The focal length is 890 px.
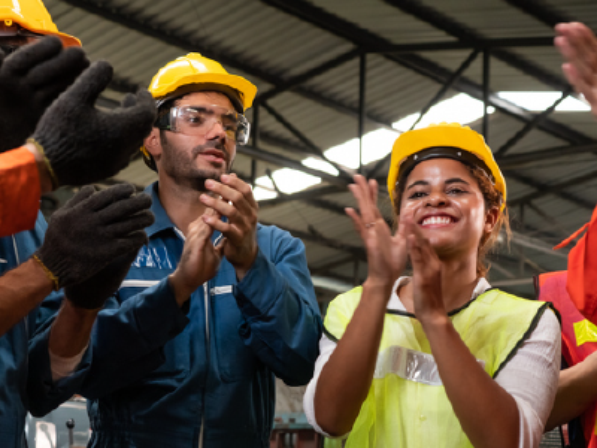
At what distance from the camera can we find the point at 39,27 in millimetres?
2607

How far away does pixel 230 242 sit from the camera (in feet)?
9.11

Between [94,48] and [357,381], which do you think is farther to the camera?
[94,48]

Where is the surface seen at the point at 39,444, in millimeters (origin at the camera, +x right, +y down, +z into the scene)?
(-1349, 1147, 4632)

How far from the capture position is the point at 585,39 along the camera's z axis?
1.86m

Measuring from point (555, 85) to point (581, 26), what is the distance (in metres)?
11.0

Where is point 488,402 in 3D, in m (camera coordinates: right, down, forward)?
(0.49, 0.46, 2.31)

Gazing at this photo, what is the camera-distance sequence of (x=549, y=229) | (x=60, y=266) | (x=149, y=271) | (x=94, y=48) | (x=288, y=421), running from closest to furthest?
(x=60, y=266), (x=149, y=271), (x=288, y=421), (x=94, y=48), (x=549, y=229)

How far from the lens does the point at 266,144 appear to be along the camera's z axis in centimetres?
1313

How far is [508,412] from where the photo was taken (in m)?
2.34

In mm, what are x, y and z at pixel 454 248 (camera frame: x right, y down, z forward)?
(488, 77, 2816)

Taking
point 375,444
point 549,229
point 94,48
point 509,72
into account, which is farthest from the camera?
point 549,229

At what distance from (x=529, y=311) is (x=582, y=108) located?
11.0 metres

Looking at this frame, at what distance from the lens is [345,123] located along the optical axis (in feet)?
42.5

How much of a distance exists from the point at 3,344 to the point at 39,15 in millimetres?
1005

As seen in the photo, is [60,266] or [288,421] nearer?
[60,266]

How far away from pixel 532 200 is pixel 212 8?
904cm

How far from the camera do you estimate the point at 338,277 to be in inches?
799

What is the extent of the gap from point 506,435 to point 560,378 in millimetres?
672

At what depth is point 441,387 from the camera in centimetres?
254

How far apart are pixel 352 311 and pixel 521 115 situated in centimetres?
1118

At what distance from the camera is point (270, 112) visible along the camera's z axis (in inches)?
478

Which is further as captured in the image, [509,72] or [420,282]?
[509,72]
